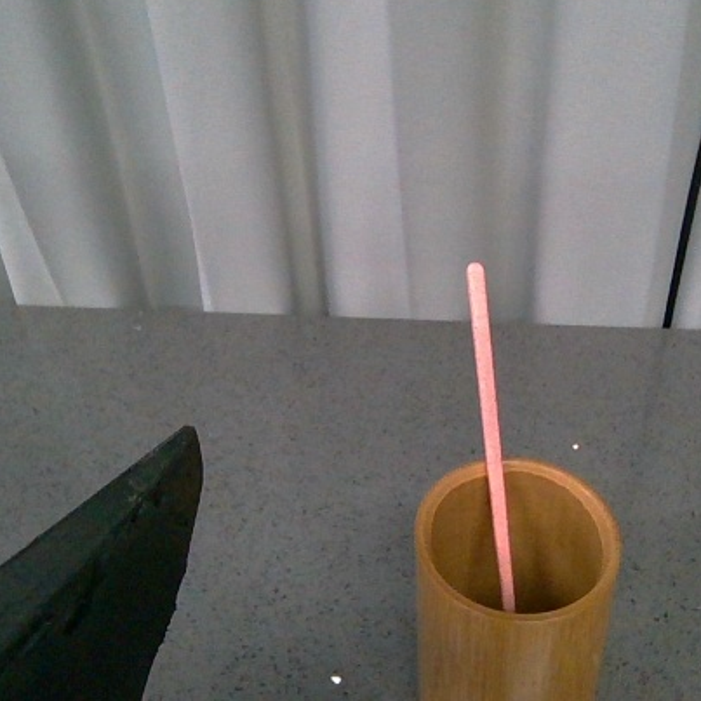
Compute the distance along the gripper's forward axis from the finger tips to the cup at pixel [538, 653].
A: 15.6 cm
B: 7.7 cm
B
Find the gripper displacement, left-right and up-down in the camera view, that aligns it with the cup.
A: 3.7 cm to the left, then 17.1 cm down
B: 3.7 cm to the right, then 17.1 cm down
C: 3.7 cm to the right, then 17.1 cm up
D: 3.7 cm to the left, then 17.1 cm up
B
